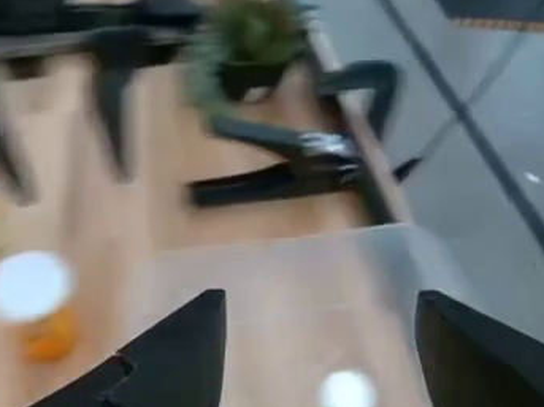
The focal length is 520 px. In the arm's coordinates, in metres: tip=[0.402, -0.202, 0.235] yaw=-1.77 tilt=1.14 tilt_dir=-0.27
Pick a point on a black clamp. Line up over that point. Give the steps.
Black clamp: pixel (322, 168)
Going straight down, the gripper lands: below the picture
Error right in the picture ≈ 0.052 m
Error up in the picture ≈ 0.274 m
Picture right, in the arm's axes = (cos(yaw), sin(yaw)) = (cos(-1.77), sin(-1.77)) = (-0.198, -0.980)
Picture up, in the arm's axes = (-sin(yaw), cos(yaw)) = (0.980, -0.198)
Move = error right × picture right + error up × picture up = 0.052 × (-0.198, -0.980) + 0.274 × (0.980, -0.198) = (0.258, -0.105) m
Goal = tip + move = (0.402, -0.202) + (0.258, -0.105) = (0.660, -0.307) m
Length of the move = √(0.258² + (-0.105)²) = 0.279 m
Lined up before moving (within 0.02 m)? 0.279 ≥ 0.02, so no
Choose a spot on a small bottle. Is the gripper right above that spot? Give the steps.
Small bottle: pixel (26, 290)
Going straight down, the gripper lands: below the picture
Error right in the picture ≈ -0.133 m
Error up in the picture ≈ 0.112 m
Picture right, in the arm's axes = (cos(yaw), sin(yaw)) = (cos(-1.77), sin(-1.77)) = (-0.198, -0.980)
Picture up, in the arm's axes = (-sin(yaw), cos(yaw)) = (0.980, -0.198)
Move = error right × picture right + error up × picture up = -0.133 × (-0.198, -0.980) + 0.112 × (0.980, -0.198) = (0.136, 0.108) m
Goal = tip + move = (0.402, -0.202) + (0.136, 0.108) = (0.538, -0.094) m
Length of the move = √(0.136² + 0.108²) = 0.174 m
Lined up (within 0.02 m)? 0.174 ≥ 0.02, so no
